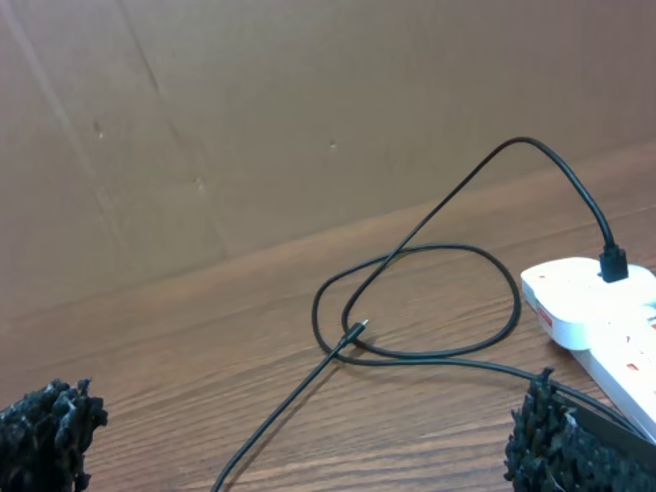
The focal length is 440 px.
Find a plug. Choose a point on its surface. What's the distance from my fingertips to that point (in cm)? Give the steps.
Where the fingertips would meet: at (305, 407), depth ≈ 9.5 cm
Plug: at (612, 258), depth ≈ 27.3 cm
Forward = object depth - fingertip depth = 27.3 - 9.5 = 17.8 cm
Right of the fingertips ≈ 19.1 cm
Down from the fingertips ≈ -2.6 cm
Straight-line distance = √(forward² + right² + down²) = √(17.8² + 19.1² + (-2.6)²) = 26.2 cm
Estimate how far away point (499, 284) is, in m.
0.409
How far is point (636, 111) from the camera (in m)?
0.567
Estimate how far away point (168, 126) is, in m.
0.587
